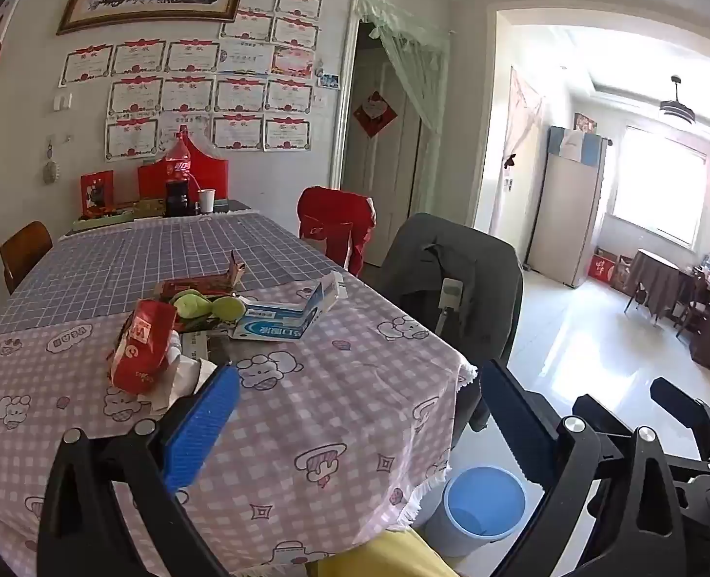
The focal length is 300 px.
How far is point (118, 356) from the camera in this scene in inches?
9.76

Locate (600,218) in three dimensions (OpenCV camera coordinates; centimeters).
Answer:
(285.1, -79.2, 257.3)

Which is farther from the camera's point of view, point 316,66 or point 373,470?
point 316,66

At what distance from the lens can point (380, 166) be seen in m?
2.412

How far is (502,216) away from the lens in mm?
2414

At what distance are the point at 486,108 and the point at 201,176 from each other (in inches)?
75.56

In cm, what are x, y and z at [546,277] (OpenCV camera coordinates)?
(223.2, -11.5, 301.0)

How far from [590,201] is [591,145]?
0.643 meters

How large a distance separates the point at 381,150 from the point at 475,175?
836 mm

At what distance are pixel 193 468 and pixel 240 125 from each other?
1.555 m

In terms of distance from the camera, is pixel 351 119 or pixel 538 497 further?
pixel 351 119

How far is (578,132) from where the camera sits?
2.296 m

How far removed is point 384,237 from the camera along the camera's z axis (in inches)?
103.04

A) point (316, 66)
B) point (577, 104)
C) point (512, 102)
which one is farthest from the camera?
point (577, 104)

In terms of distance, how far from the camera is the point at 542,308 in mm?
2259

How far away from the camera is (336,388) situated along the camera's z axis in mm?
332

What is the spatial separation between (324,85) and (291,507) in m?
1.796

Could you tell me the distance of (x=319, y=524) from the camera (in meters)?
0.246

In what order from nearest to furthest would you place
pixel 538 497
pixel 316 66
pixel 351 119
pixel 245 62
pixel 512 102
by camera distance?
1. pixel 538 497
2. pixel 245 62
3. pixel 316 66
4. pixel 512 102
5. pixel 351 119

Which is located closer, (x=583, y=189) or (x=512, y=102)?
(x=512, y=102)

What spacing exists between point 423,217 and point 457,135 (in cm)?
146.6

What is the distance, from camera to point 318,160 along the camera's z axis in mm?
1604

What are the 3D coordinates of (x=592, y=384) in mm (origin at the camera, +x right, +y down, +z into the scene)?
(1431, 596, 1337)
